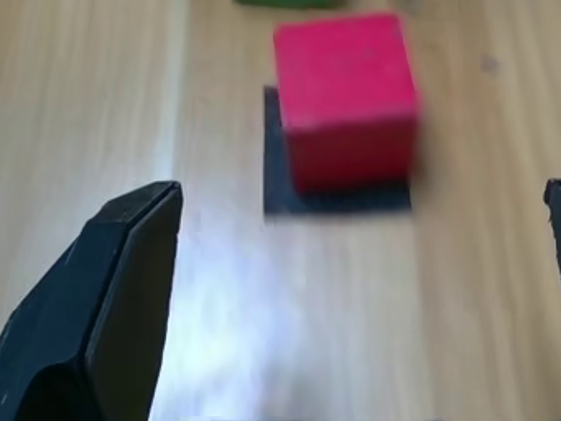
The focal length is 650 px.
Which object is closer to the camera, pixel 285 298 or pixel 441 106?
pixel 285 298

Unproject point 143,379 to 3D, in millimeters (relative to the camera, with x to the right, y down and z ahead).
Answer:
(-22, 27, 105)

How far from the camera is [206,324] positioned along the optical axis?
19.9 cm

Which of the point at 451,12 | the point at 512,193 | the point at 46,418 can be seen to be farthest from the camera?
the point at 451,12

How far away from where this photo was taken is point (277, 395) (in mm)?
188

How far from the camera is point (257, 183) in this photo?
0.724 ft

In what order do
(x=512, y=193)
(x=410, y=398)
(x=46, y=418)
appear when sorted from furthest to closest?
1. (x=512, y=193)
2. (x=410, y=398)
3. (x=46, y=418)

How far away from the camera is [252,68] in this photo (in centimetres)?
24.4

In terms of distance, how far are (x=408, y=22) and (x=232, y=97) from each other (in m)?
0.076

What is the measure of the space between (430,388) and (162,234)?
0.106 m

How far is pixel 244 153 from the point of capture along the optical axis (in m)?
0.226

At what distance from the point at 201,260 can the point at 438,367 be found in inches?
3.13

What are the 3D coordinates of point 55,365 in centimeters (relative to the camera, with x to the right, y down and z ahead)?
(-2.8, 1.9, 8.1)

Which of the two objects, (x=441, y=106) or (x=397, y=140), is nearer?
(x=397, y=140)

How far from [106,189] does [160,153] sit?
22 mm

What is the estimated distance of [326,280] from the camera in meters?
0.203

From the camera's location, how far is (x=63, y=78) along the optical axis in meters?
0.246

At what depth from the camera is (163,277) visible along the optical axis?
11.7 cm

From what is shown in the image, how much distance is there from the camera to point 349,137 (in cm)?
19.4

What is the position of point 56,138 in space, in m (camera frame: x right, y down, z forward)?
(-0.081, -0.026, 0.233)

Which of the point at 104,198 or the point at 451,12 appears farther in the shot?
the point at 451,12

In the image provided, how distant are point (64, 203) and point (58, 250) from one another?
0.058ft

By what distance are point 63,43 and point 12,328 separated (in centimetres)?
19.3
